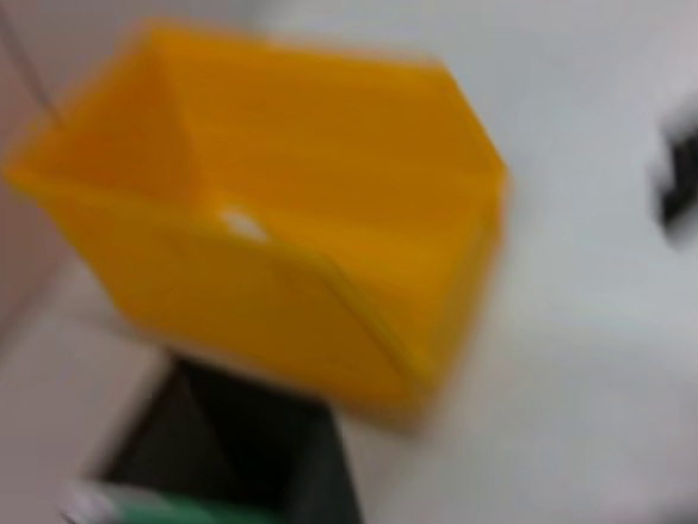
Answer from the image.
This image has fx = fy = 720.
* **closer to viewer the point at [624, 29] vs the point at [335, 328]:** the point at [335, 328]
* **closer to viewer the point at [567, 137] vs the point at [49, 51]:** the point at [49, 51]
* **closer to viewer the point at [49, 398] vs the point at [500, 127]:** the point at [49, 398]
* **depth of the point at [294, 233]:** 474 millimetres
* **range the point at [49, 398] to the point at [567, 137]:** 371 millimetres
